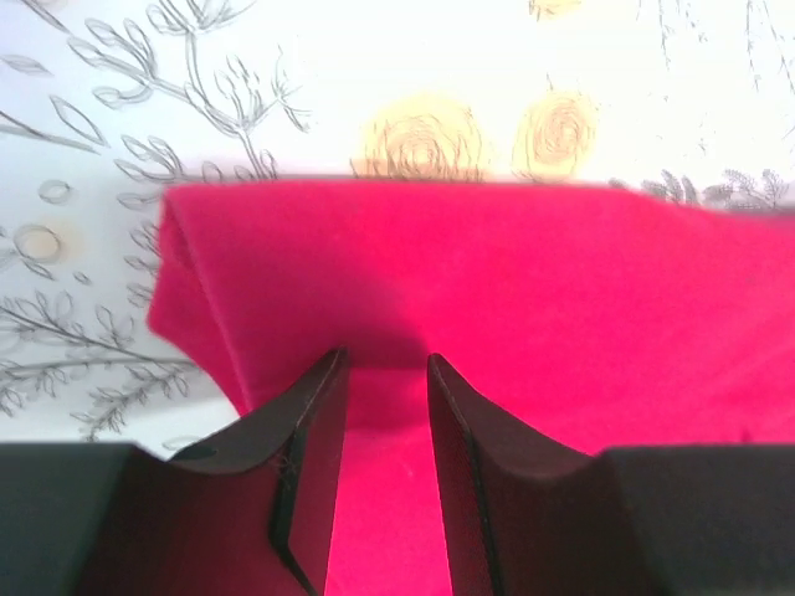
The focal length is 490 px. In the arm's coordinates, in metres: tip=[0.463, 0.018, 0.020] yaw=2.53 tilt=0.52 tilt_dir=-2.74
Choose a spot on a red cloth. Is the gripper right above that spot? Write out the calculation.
Red cloth: pixel (614, 316)
Going straight down, the gripper lands at: (382, 360)
Error right in the image ≈ 0.080 m
Error up in the image ≈ 0.006 m
Image right, in the arm's axes = (cos(yaw), sin(yaw)) = (cos(2.53), sin(2.53)) = (-0.819, 0.574)
Image up, in the arm's axes = (-sin(yaw), cos(yaw)) = (-0.574, -0.819)
Move = error right * image right + error up * image up = 0.080 * (-0.819, 0.574) + 0.006 * (-0.574, -0.819) = (-0.069, 0.041) m
Goal = tip + move = (0.463, 0.018) + (-0.069, 0.041) = (0.394, 0.059) m
Distance to move = sqrt((-0.069)^2 + 0.041^2) = 0.080 m
Lined up (within 0.02 m)? 0.080 >= 0.02, so no
